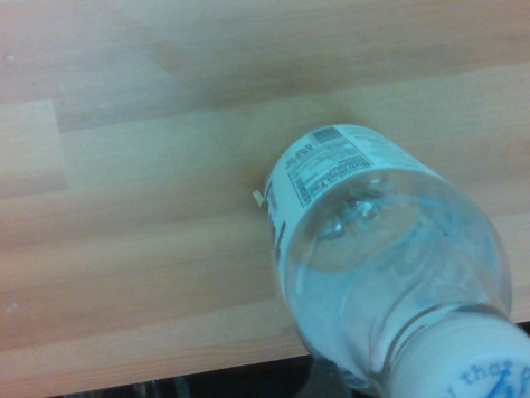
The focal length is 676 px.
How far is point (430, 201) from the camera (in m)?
0.192
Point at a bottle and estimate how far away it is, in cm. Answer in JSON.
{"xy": [387, 254], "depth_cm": 17.3}
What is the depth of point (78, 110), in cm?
30.0
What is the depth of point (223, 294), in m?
0.317
